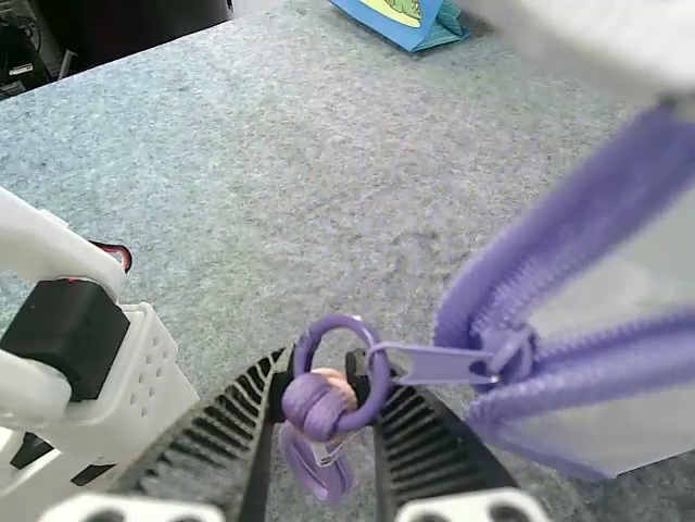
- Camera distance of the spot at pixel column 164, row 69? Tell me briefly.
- The spot at pixel column 164, row 69 is at a depth of 53.8 centimetres.
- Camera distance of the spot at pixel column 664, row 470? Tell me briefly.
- The spot at pixel column 664, row 470 is at a depth of 22.6 centimetres.
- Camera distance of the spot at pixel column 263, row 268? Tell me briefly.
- The spot at pixel column 263, row 268 is at a depth of 33.4 centimetres.
